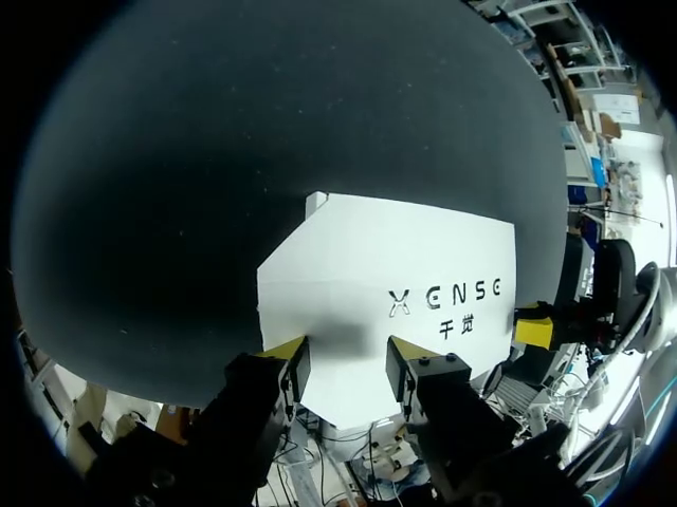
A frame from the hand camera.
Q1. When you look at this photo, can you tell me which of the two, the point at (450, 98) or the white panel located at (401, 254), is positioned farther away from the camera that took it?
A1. That's the point at (450, 98).

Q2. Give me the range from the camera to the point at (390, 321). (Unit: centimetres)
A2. I'd estimate 13.6 cm.

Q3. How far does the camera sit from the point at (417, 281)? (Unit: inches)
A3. I'd estimate 5.6 in.

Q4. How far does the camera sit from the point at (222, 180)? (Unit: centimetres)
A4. 12.5 cm, roughly.

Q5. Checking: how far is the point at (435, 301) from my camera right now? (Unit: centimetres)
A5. I'd say 14.9 cm.

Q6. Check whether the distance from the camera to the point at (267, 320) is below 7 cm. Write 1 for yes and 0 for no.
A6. 0

